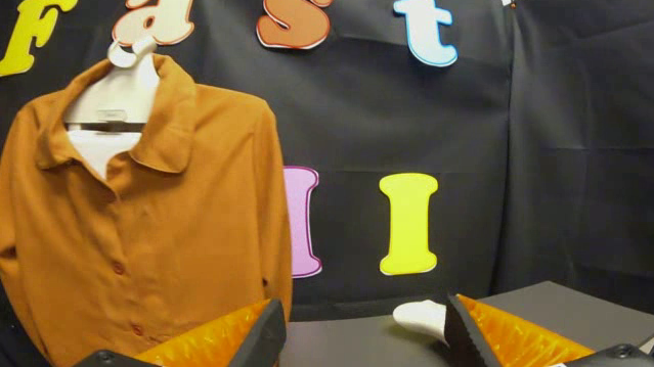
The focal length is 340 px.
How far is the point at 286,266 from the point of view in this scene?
42.2 cm

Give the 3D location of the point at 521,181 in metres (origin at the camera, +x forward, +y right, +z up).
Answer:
(0.940, 0.614, -0.001)

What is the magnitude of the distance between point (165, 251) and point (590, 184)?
3.266 ft

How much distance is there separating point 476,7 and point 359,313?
1.213 metres

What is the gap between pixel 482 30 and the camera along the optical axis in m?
0.944

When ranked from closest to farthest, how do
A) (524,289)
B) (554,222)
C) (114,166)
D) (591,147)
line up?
1. (114,166)
2. (524,289)
3. (591,147)
4. (554,222)

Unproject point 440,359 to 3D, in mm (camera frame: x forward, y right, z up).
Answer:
(353, 134, -260)

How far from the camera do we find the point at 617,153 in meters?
0.644

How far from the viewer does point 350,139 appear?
0.855 metres

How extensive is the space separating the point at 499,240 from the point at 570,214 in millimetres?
257

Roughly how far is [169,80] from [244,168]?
6.13 inches

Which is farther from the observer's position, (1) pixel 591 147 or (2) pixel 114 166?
(1) pixel 591 147

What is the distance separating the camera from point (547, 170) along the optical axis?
0.874 metres

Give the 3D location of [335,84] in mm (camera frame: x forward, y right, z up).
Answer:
(854, 17, 300)

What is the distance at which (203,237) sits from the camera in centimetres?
35.2

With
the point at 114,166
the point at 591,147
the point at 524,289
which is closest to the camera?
the point at 114,166

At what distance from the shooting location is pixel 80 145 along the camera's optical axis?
0.331 meters

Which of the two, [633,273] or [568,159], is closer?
[633,273]

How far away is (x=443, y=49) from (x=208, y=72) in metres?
0.678

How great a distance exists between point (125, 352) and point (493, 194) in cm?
102.7

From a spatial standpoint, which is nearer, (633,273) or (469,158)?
(633,273)

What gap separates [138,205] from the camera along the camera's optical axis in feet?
1.116

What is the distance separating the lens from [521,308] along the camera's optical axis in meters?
0.442
